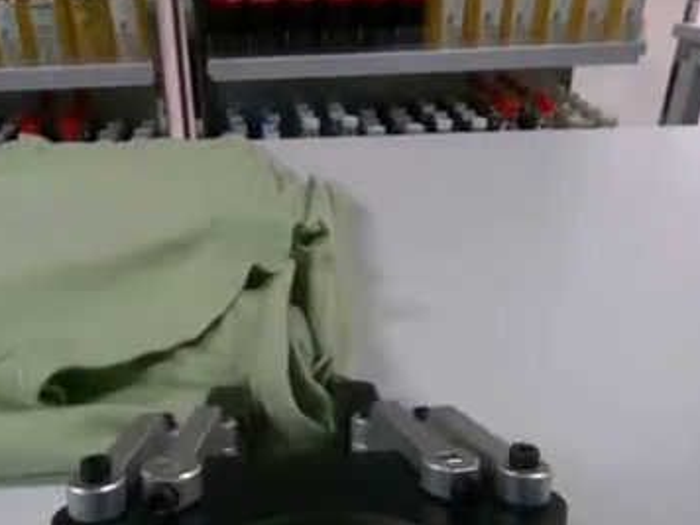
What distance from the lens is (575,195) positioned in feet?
1.333

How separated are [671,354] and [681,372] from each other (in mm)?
12

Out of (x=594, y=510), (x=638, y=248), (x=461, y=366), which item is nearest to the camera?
(x=594, y=510)

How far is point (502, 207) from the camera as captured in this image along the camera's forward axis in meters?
0.380

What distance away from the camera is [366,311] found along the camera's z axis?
0.928 feet

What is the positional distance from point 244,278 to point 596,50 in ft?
4.109

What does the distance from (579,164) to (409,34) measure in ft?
3.044

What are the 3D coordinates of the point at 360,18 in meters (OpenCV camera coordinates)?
(0.018, -0.462, 1.271)

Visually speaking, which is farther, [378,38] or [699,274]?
[378,38]

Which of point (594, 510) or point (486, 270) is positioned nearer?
point (594, 510)

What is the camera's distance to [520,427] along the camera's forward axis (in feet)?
0.798

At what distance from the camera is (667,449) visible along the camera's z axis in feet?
0.689

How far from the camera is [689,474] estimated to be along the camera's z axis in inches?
7.91

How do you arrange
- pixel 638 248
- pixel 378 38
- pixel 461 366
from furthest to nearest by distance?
1. pixel 378 38
2. pixel 638 248
3. pixel 461 366

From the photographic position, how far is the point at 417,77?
5.126 feet

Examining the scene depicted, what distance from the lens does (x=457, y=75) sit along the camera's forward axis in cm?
153.1

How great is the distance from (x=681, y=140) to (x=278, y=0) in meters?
0.870

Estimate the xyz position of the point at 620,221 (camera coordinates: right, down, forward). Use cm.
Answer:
(15.0, -2.2, 37.3)

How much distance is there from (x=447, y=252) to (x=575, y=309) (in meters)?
0.069

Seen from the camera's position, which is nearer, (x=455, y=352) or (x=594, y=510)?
(x=594, y=510)

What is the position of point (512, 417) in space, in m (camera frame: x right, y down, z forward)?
(0.061, 0.059, 0.247)

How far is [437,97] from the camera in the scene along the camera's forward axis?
1.522 m

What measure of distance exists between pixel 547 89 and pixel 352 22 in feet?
1.611
